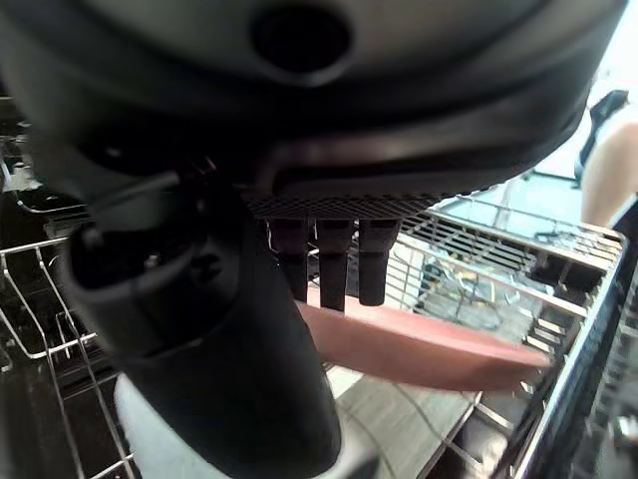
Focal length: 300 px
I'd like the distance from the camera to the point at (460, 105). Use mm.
Around 47 mm.
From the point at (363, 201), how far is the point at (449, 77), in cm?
I'd say 3.6 cm.
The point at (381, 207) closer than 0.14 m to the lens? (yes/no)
Yes
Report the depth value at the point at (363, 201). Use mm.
Maybe 77 mm.
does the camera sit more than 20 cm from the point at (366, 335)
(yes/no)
No
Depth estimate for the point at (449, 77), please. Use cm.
About 4.3 cm from the camera.
